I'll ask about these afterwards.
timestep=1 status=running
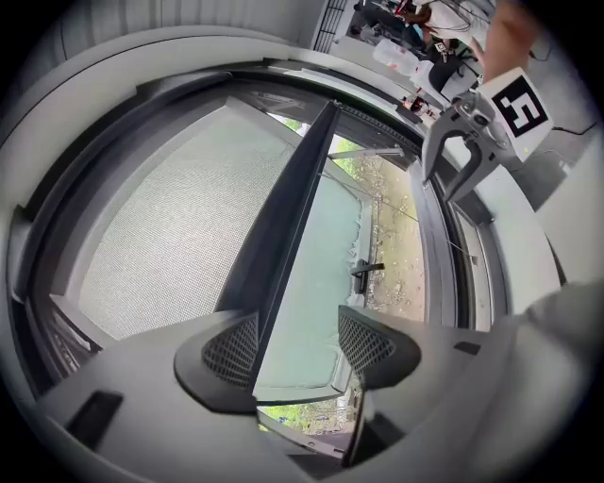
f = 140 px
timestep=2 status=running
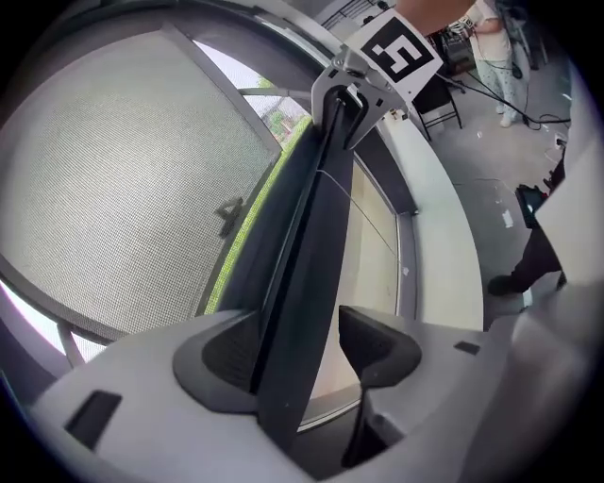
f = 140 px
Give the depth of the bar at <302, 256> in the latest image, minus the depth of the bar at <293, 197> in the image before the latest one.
-2.2 cm
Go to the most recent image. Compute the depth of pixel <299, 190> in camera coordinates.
14.1 cm
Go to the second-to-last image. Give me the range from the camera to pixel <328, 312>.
40.4 cm
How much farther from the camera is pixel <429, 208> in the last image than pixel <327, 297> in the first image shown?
21.6 cm
